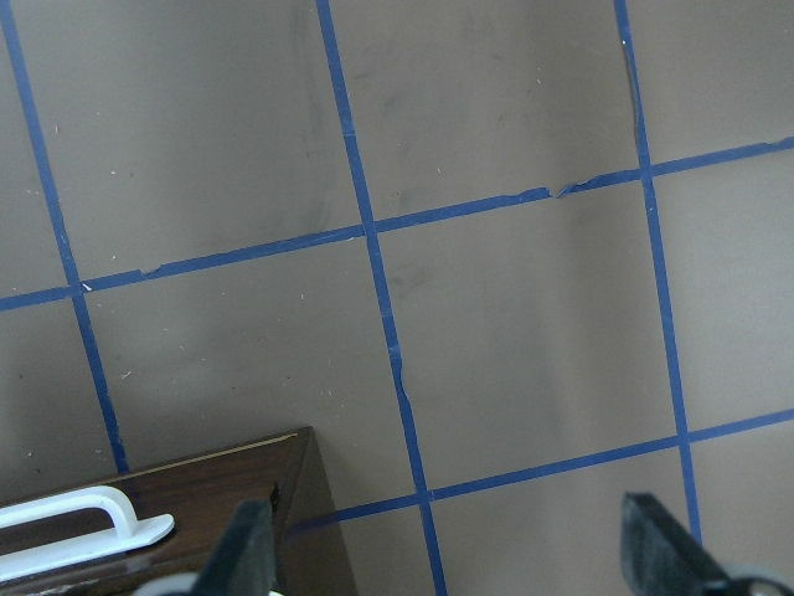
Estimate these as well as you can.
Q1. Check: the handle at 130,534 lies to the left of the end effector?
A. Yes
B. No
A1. A

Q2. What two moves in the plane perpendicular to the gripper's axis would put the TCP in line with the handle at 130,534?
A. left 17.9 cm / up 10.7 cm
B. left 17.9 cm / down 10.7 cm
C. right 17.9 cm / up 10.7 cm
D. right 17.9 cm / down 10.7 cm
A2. B

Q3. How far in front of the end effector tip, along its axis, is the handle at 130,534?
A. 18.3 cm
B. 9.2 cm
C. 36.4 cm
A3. A

